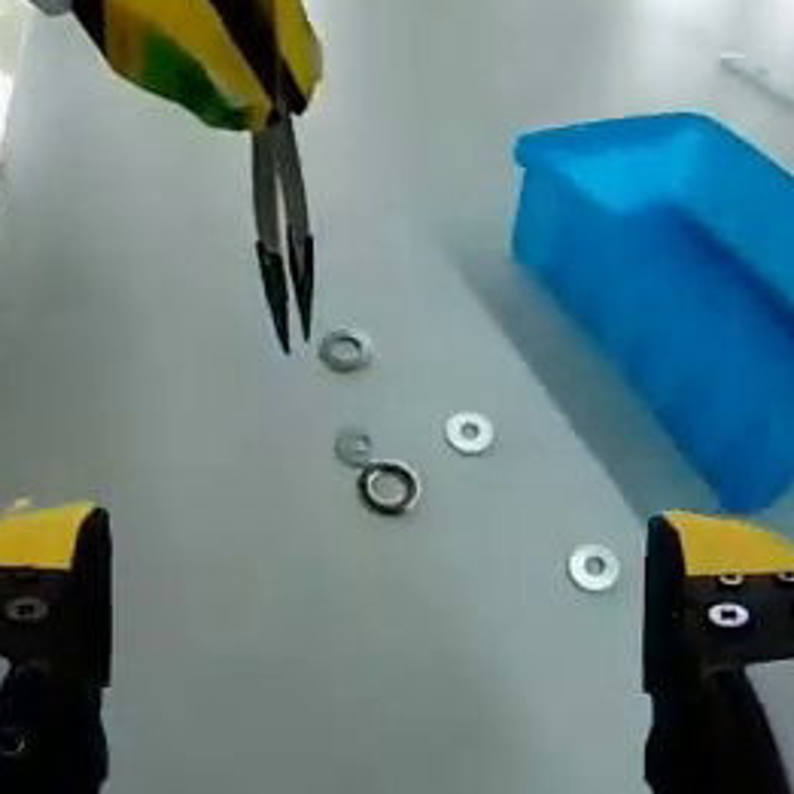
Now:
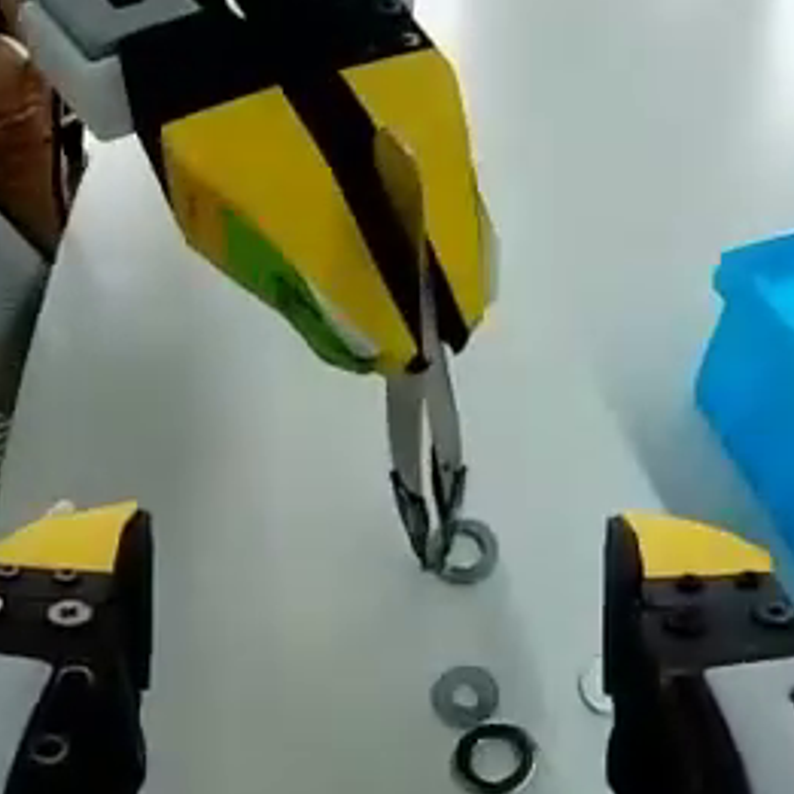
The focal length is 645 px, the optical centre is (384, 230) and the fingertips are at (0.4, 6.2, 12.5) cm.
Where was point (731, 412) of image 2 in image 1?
[542, 256]
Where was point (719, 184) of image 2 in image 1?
[539, 109]
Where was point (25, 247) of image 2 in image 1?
out of view
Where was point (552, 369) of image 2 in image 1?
[398, 231]
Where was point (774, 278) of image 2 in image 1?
[567, 156]
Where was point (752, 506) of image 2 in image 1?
[568, 324]
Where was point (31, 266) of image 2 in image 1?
out of view
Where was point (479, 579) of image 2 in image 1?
[359, 369]
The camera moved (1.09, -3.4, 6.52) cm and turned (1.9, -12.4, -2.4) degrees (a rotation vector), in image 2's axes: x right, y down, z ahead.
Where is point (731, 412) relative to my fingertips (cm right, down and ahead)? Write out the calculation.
Same point in image 1: (542, 256)
Lens distortion: too large to triangulate
Depth by eye ≈ 16.9 cm
Right of the camera ≈ 10.5 cm
Down from the camera ≈ 5.5 cm
From the fingertips = (right, down, depth) - fingertips = (10.5, 5.5, 16.9) - (0.4, 6.2, 12.5) = (10.1, -0.7, 4.4) cm
Would closing now pinch that exact spot? no
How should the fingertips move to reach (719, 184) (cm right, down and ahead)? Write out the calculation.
Same point in image 1: (539, 109)
Lens distortion: large, but it mostly cancels out here
With the camera's turn undone = (539, 109) rotated by (-1.9, 12.4, 2.4) degrees = (701, 132)
Disparity in y = 132 - 184 = -52 px
Pixels from centre = 132 - 230 = -98 px
Depth = (focal length × move down - pixels from centre × move ahead) / disparity = (645 × (-3.4) - (-98) × 6.52) / (-52) = (-2193 - (-638.96)) / (-52) = -1554.04 / (-52) = 29.9 cm
Right of the camera ≈ 17.3 cm
Down from the camera ≈ -2.4 cm
From the fingertips = (right, down, depth) - fingertips = (17.3, -2.4, 29.9) - (0.4, 6.2, 12.5) = (16.9, -8.6, 17.4) cm
Would closing now pinch that exact spot? no
